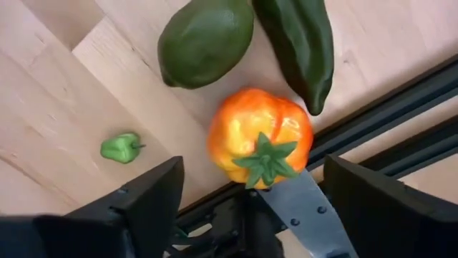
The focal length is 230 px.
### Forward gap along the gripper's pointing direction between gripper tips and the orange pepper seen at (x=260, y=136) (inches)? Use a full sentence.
Looking down the gripper's axis, the fingertips are behind the orange pepper seen at (x=260, y=136) by 2 inches.

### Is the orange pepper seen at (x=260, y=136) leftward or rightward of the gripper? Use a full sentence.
Horizontally, the orange pepper seen at (x=260, y=136) is offset from the gripper to the right.

